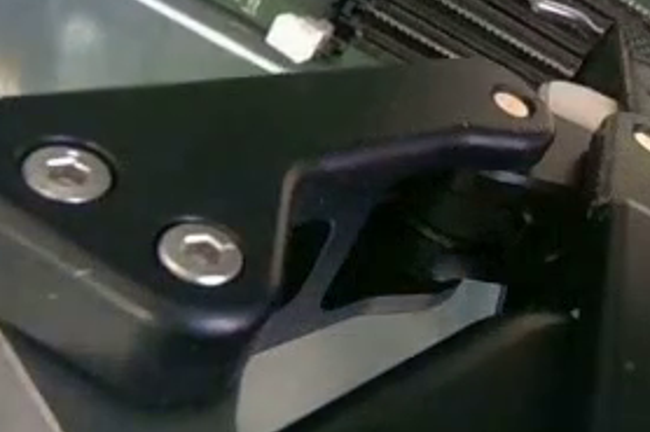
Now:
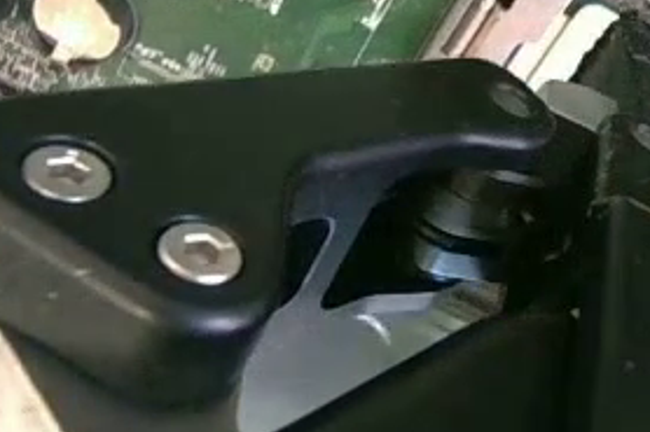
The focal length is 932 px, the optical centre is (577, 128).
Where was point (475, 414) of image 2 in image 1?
on the gripper
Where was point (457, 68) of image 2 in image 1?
on the gripper
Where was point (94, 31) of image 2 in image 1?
out of view
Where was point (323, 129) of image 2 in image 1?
on the gripper
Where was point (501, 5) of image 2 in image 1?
out of view
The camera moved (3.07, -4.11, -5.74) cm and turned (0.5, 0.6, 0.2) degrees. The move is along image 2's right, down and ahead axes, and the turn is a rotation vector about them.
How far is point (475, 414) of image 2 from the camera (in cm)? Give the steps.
In image 1: it moves with the camera, so can't triangulate
Depth ≈ 7.3 cm
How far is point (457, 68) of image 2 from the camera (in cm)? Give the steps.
In image 1: it moves with the camera, so can't triangulate
Depth ≈ 11.1 cm
